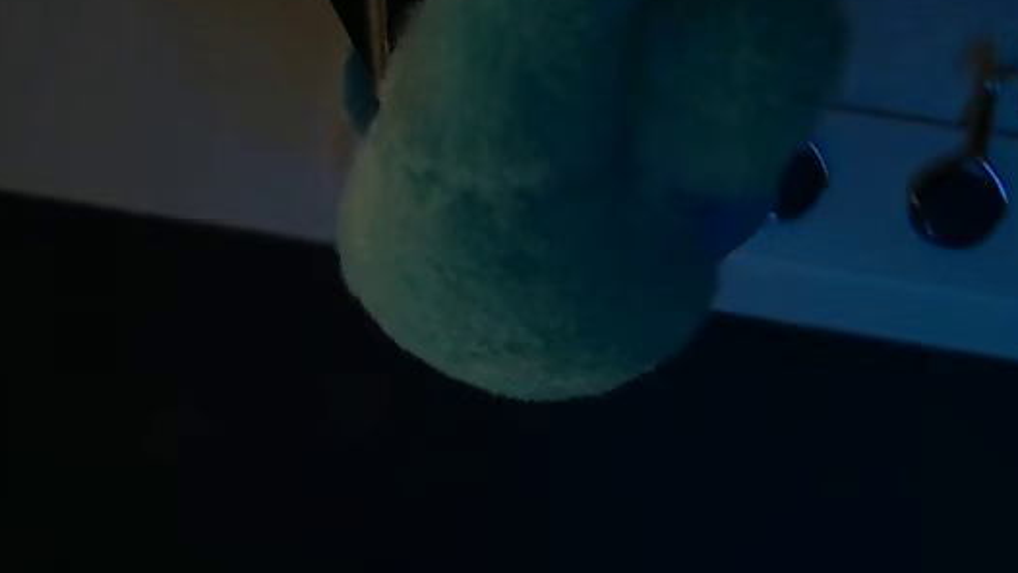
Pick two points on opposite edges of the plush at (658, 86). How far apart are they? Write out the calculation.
Physical size ≈ 3.7 cm
Edge pixels: (407, 29), (816, 122)
Apparent size = √((816 − 407)² + (122 − 29)²) = 419 px
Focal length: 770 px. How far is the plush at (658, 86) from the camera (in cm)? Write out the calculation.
Distance = focal length × physical size ÷ apparent size = 770 × 3.7 ÷ 419 = 6.8 cm
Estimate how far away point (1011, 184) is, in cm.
21.9
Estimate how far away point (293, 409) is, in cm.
25.6
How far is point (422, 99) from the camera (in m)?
0.064
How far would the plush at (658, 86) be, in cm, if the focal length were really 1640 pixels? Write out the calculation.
Distance = focal length × physical size ÷ apparent size = 1640 × 3.7 ÷ 419 = 14.5 cm
